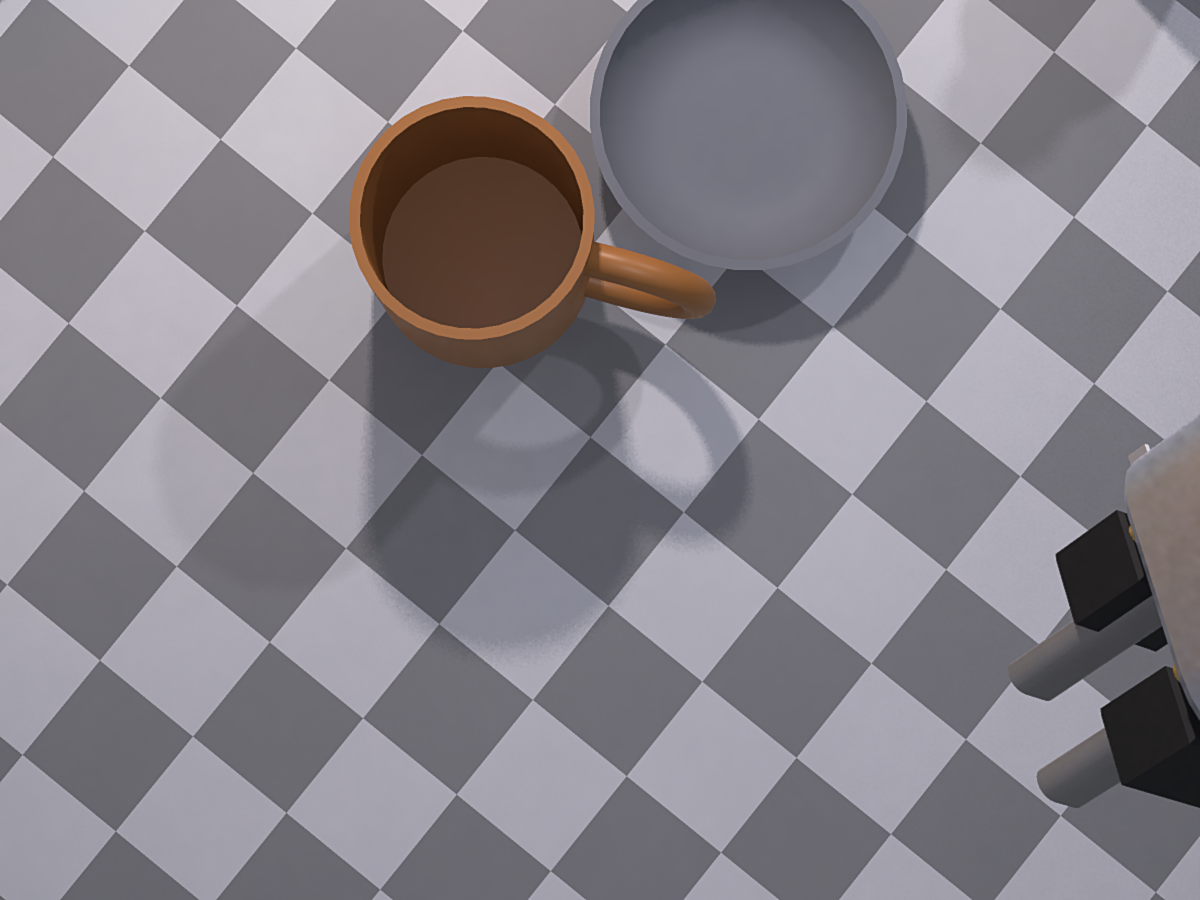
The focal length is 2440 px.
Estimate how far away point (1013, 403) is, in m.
0.73
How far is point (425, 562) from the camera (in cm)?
72.2
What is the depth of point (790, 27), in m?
0.73
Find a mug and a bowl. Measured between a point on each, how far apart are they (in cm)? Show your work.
Mug: at (494, 236), depth ~ 72.5 cm
Bowl: at (748, 125), depth ~ 72.8 cm
Difference across the image ~ 8.3 cm
Depth difference = 72.8 - 72.5 = 0.3 cm
Total distance = sqrt(difference across the image**2 + depth difference**2) = sqrt(8.3**2 + 0.3**2) = 8.3 cm
